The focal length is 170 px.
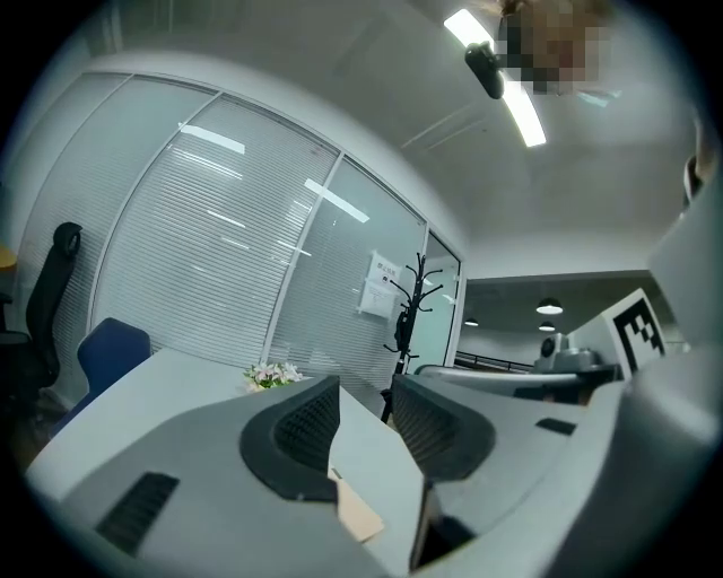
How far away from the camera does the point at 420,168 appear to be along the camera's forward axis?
1.700 m

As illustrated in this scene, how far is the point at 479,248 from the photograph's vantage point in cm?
215.4

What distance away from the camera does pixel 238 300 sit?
2.501 ft

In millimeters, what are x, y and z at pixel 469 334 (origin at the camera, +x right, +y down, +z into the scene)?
(3869, 1695, 5564)

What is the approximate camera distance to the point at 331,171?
3.510 feet

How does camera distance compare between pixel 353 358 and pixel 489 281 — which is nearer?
pixel 353 358

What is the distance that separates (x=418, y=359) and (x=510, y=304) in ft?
16.547

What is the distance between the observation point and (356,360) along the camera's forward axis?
115.3cm

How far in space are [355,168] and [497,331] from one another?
6.310 metres

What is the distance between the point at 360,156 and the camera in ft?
4.070

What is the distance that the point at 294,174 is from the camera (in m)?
0.930

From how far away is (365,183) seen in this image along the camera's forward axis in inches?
49.38

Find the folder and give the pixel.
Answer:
(359,515)

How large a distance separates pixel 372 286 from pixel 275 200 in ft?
2.799

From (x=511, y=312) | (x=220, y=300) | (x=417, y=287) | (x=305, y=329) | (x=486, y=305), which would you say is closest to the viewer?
(x=220, y=300)

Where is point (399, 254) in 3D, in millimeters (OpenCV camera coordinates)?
(302, -294, 1422)

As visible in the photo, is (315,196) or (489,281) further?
(489,281)

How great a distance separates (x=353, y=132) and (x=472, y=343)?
6704 mm
